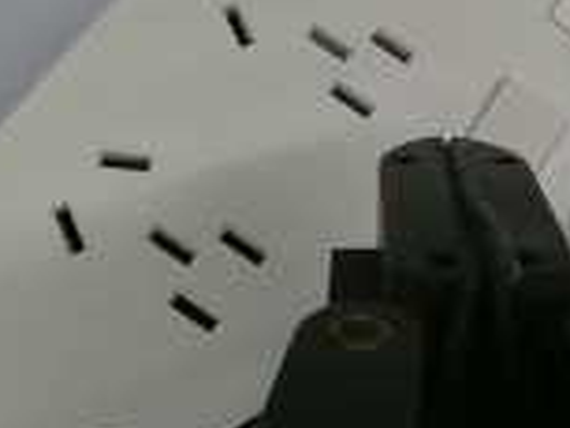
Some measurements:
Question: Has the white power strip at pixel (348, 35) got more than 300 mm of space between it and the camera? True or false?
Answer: false

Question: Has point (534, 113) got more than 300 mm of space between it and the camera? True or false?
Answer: false

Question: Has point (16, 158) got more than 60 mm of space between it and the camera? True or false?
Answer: true

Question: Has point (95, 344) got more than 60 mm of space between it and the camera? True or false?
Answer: true

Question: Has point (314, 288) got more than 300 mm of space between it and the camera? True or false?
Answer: false

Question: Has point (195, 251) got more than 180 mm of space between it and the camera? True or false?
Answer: false

